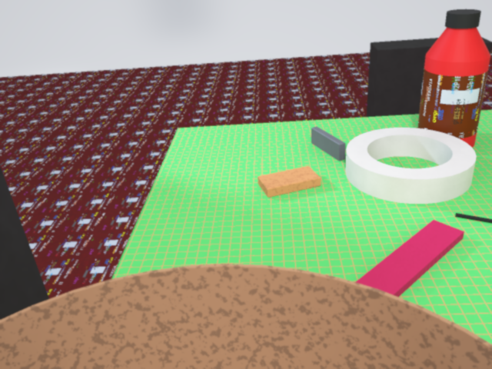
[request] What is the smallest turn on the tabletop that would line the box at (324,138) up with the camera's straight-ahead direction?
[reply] Approx. 21°.
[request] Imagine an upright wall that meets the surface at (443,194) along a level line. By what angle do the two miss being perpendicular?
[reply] Approx. 90°.
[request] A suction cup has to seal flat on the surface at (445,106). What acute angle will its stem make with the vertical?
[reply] Approx. 90°.
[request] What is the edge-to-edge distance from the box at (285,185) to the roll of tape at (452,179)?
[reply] Approx. 0.028 m.
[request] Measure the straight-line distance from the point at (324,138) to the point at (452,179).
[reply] Approx. 0.146 m.
